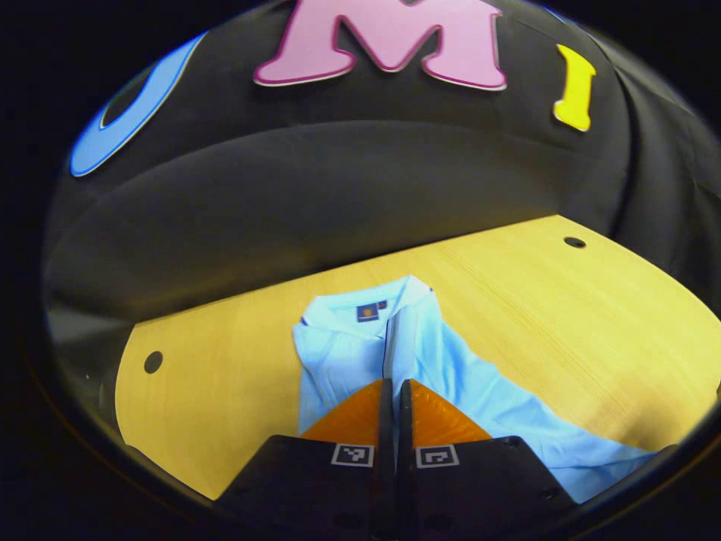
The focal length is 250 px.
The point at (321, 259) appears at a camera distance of 36.4 cm.
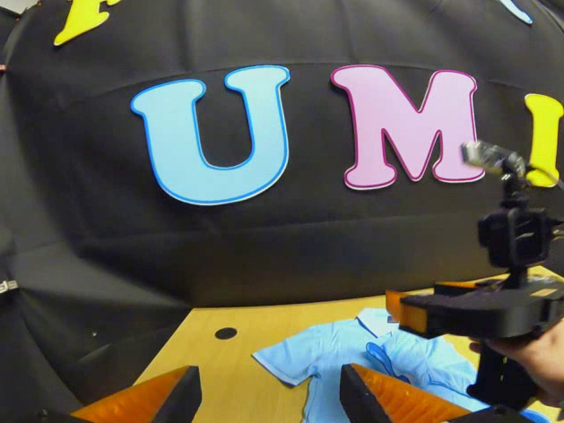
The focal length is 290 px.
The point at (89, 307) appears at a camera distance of 60.3 cm.
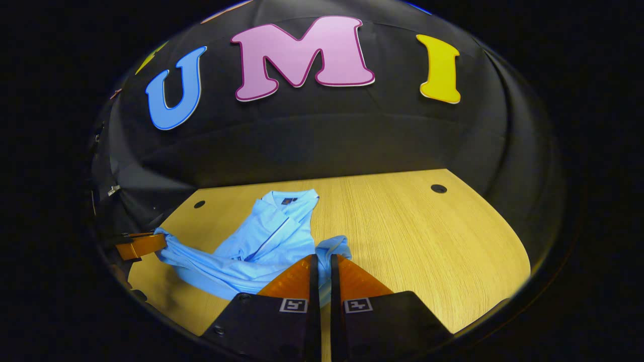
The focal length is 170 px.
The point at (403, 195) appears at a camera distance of 39.0 cm.
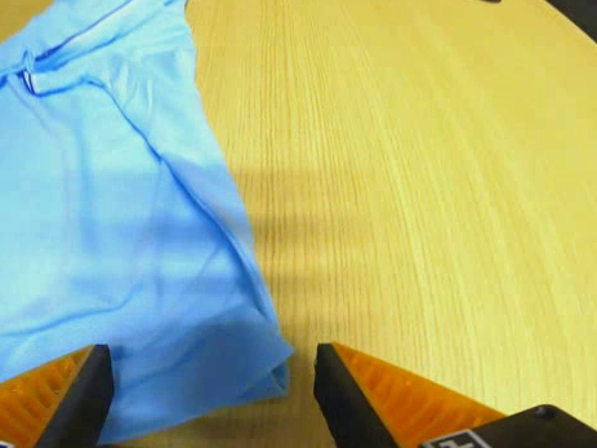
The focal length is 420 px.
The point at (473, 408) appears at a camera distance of 10.2 cm.
